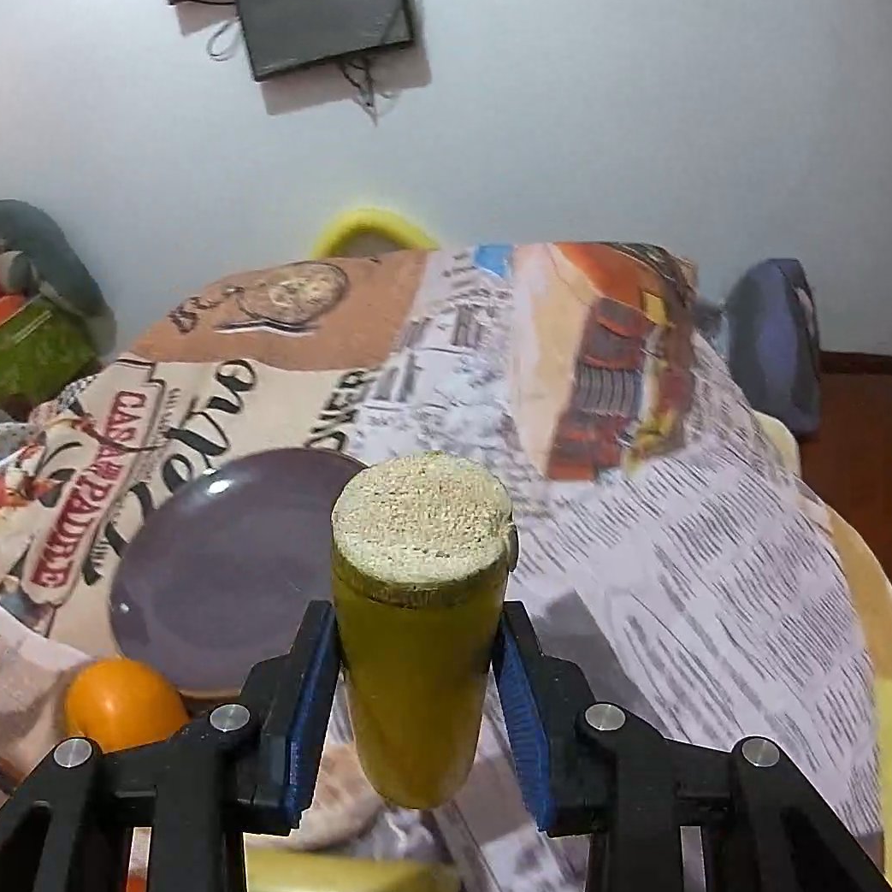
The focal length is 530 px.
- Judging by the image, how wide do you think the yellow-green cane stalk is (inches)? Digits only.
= 1.2
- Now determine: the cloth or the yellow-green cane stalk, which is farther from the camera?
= cloth
